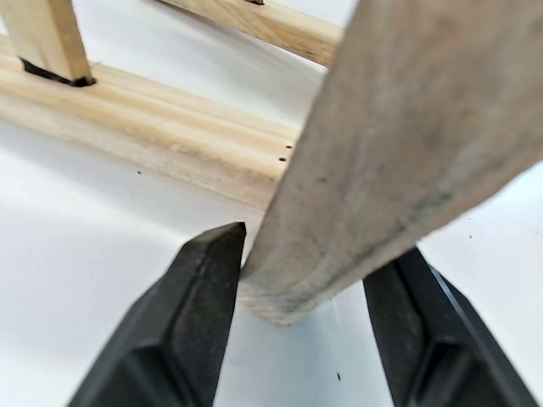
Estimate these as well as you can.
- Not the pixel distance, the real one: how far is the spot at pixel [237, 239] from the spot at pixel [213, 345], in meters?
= 0.029
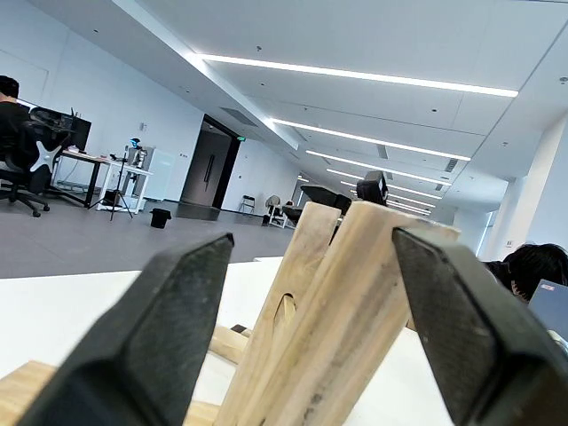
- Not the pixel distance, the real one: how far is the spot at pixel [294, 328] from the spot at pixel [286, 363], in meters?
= 0.019
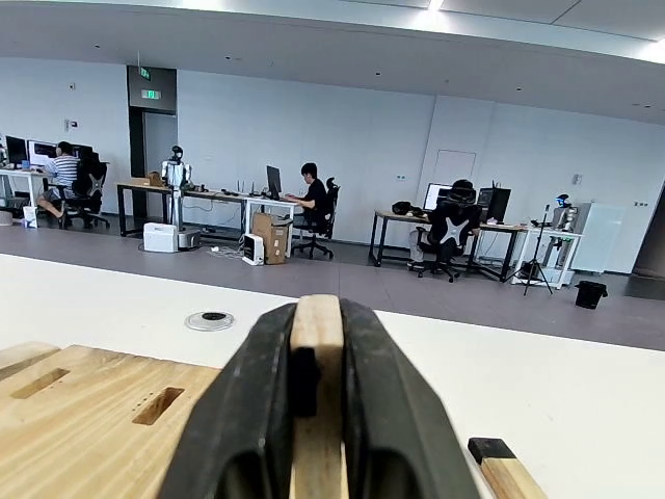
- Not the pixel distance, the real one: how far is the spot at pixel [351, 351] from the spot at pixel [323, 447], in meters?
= 0.028
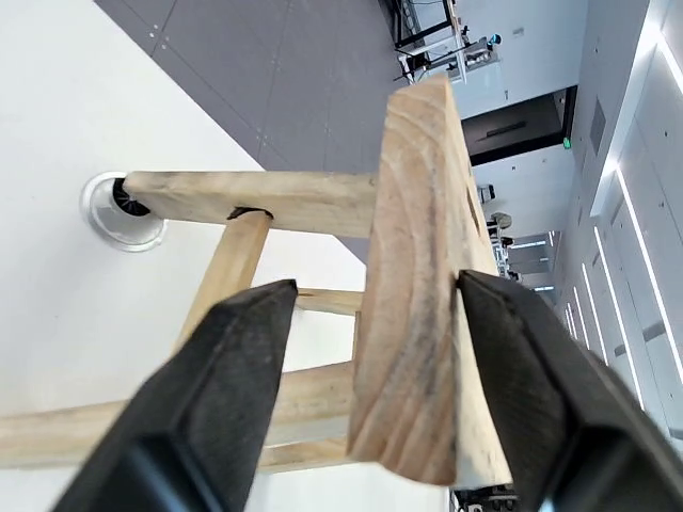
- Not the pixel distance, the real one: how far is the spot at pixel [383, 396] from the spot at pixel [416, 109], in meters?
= 0.098
